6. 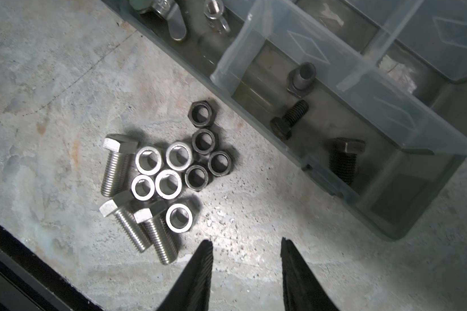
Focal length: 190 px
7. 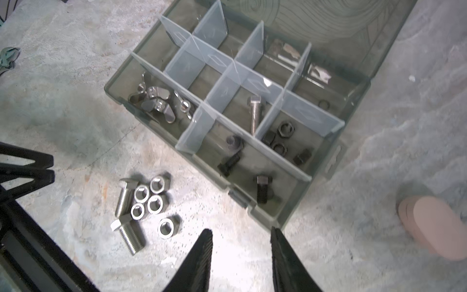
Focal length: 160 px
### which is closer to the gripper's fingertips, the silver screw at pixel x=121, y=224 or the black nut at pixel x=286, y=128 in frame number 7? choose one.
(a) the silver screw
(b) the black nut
b

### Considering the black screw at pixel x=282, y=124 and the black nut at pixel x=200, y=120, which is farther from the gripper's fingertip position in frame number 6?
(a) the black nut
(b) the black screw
a

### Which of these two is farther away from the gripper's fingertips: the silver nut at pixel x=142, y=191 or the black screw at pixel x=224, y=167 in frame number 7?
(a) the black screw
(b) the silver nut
b

